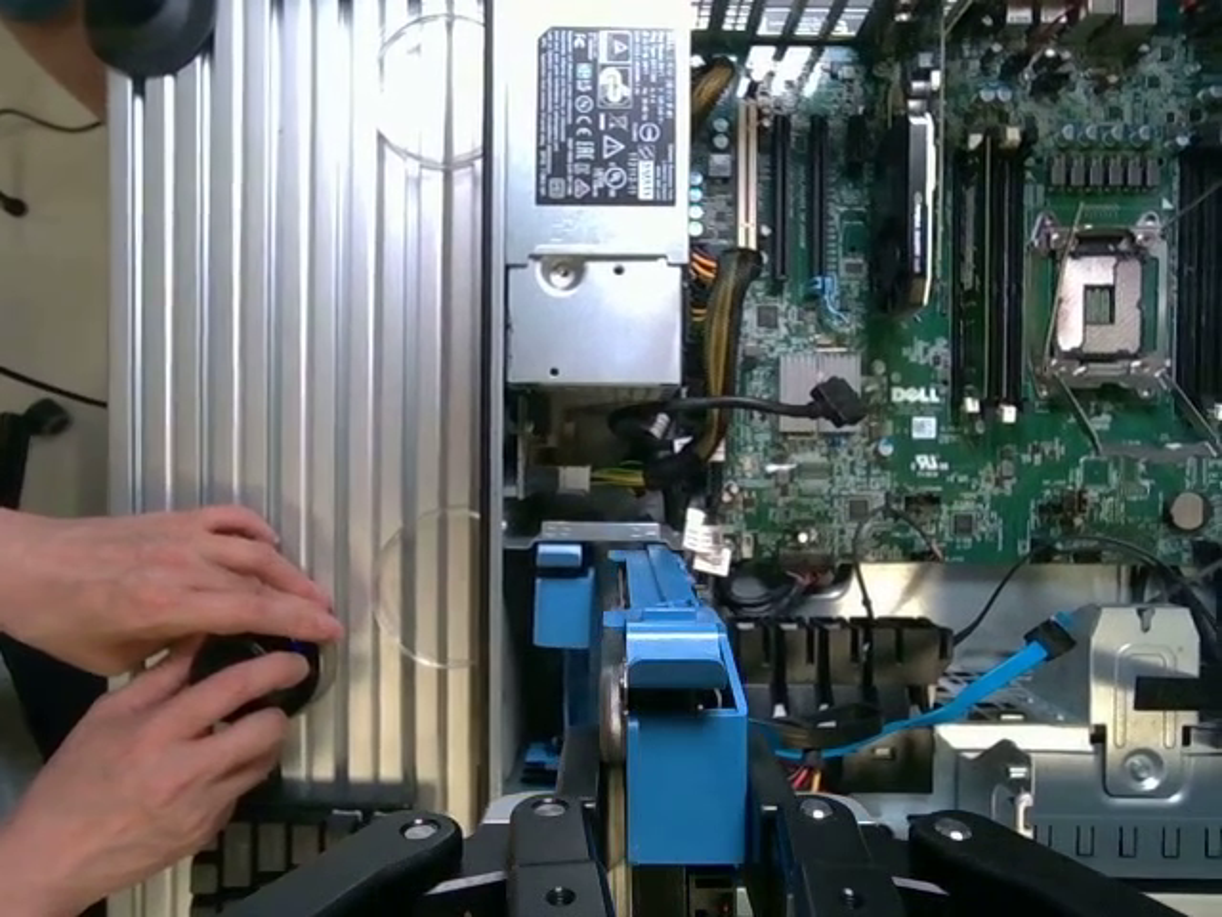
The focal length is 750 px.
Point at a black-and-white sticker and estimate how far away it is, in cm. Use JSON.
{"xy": [604, 153], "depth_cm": 26.9}
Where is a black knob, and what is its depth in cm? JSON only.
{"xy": [218, 654], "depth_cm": 39.5}
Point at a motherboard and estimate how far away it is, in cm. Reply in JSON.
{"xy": [978, 190], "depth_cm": 40.7}
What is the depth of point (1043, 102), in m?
0.413
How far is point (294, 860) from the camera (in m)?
0.413
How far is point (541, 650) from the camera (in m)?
0.321
